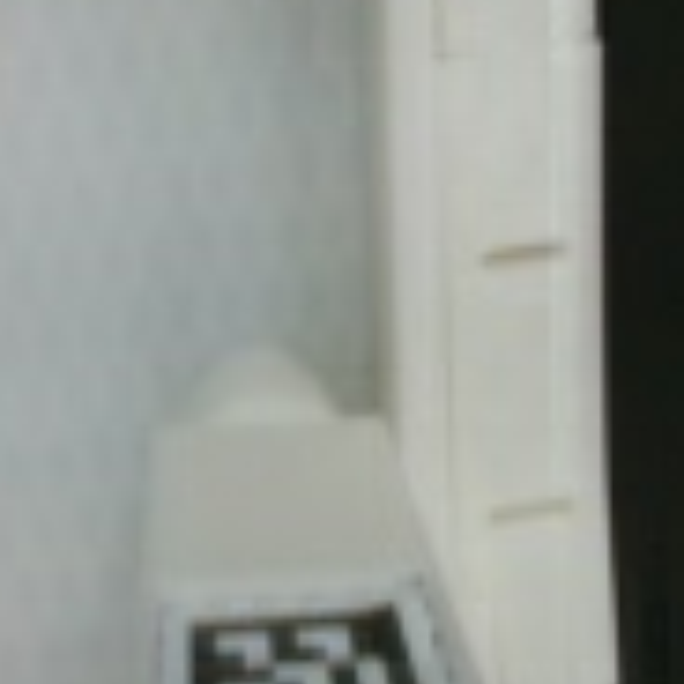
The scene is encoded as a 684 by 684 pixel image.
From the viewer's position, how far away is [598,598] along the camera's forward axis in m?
0.17

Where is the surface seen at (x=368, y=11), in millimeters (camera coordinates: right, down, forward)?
(4, -27, 169)

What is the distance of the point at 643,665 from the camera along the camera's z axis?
0.642 ft

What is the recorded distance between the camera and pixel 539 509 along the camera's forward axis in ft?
0.54

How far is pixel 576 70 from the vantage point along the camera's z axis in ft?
0.52

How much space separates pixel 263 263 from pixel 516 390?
4.3cm

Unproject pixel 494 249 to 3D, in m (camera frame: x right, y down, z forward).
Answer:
(0.020, -0.007, 0.160)

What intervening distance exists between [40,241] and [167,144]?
0.83 inches

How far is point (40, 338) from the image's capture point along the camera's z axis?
0.18m

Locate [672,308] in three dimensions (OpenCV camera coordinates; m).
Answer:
(0.053, -0.003, 0.191)

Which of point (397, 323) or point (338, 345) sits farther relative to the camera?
point (338, 345)

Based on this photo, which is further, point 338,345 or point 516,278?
point 338,345

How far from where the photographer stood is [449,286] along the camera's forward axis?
0.16 m

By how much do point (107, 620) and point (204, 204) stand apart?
0.04 m

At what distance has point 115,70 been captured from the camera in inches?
6.97

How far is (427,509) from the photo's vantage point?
16.3 centimetres

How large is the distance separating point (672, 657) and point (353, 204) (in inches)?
2.67

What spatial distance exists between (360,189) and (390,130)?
25mm

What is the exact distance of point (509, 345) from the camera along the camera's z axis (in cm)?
16.1

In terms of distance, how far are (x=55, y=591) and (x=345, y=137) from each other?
2.39 inches
